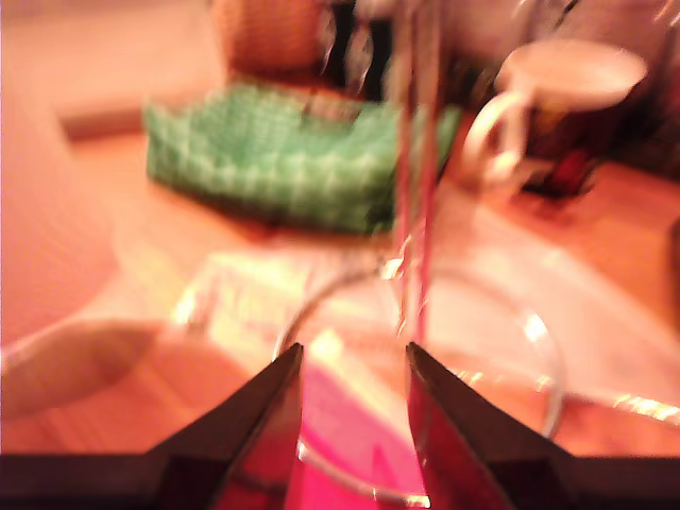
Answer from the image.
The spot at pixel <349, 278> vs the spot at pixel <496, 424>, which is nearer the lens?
The spot at pixel <496, 424>
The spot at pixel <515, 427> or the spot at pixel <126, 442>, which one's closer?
The spot at pixel <515, 427>
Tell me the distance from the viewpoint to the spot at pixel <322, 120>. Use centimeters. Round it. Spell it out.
Forty centimetres
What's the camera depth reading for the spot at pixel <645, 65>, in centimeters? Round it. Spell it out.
Thirty-three centimetres
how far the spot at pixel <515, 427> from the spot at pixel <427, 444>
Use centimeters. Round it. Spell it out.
Three centimetres
